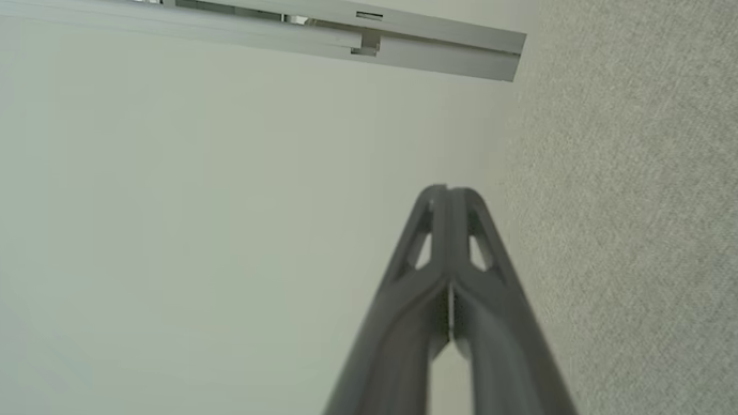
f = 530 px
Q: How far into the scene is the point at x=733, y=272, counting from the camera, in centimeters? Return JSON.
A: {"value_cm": 16.2}
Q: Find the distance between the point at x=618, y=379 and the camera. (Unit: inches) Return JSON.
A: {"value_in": 8.9}
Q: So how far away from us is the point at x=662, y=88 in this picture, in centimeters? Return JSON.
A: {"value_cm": 20.2}
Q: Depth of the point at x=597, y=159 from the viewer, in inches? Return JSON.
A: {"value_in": 10.0}
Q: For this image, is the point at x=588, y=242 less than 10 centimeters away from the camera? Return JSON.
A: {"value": false}
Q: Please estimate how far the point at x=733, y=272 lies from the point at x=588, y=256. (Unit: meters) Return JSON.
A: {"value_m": 0.097}
